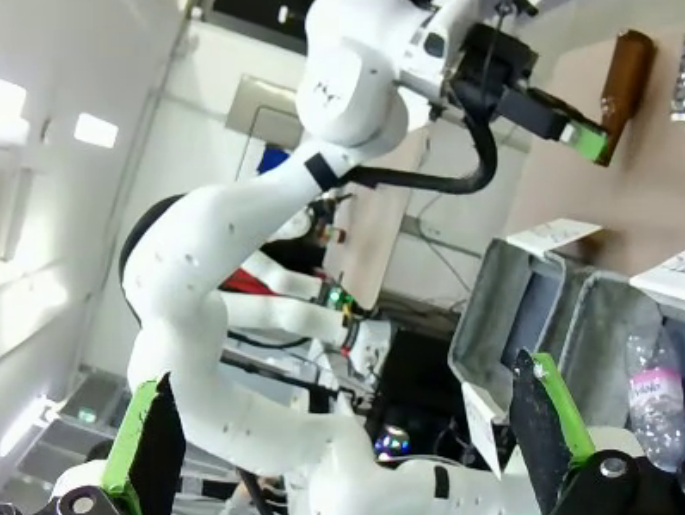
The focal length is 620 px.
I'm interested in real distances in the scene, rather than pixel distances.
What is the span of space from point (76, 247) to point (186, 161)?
1559mm

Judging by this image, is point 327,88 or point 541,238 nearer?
point 327,88

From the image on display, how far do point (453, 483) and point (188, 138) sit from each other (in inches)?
208.78

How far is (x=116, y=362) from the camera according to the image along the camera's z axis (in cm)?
591.2

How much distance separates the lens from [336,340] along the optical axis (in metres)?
1.990

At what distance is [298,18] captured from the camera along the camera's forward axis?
574.9 cm

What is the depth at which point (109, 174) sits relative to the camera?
193.72 inches

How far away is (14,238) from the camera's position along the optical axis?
320.7cm

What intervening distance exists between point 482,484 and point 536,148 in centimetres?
59.0

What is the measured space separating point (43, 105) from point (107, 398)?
3295 mm

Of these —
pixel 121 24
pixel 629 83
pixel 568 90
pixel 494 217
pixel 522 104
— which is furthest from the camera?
pixel 121 24

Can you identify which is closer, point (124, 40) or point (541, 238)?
point (541, 238)

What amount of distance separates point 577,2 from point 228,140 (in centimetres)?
376.5

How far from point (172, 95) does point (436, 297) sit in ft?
12.135

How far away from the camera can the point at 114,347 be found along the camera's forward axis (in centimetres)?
588.6

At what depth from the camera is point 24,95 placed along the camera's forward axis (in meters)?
2.779

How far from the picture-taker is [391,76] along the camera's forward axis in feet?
1.973

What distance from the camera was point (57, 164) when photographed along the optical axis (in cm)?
360.5

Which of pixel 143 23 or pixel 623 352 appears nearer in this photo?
pixel 623 352

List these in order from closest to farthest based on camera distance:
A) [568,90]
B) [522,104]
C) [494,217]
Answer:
[522,104], [568,90], [494,217]

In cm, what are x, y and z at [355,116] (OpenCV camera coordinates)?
(1.3, -13.6, 59.5)

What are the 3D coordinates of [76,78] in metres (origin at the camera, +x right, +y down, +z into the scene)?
(-1.597, -1.071, 3.439)

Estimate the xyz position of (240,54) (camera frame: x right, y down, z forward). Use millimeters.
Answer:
(-973, -1940, 5737)
